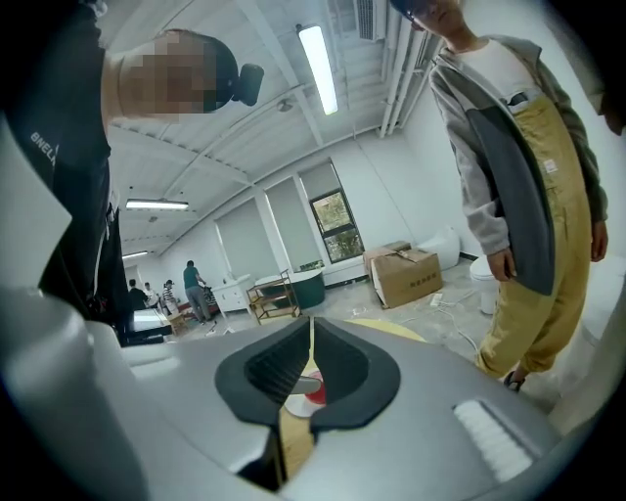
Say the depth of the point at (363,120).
222.9 cm

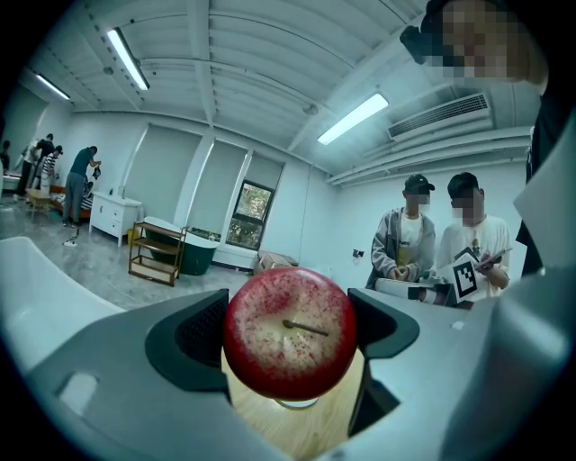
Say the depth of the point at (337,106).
142.3 cm

